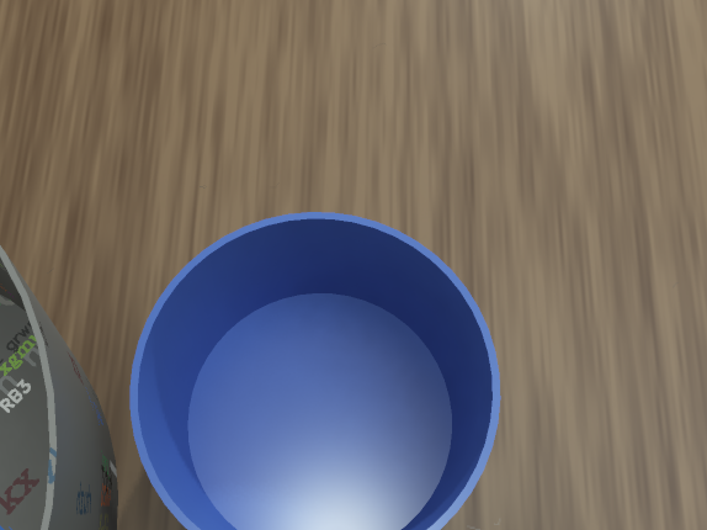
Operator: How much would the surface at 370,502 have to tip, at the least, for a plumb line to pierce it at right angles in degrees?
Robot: 0
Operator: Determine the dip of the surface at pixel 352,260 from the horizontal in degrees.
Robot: 85
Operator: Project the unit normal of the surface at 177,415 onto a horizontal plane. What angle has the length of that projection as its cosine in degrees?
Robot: 7
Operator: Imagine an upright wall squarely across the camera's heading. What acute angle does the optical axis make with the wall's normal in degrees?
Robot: 70
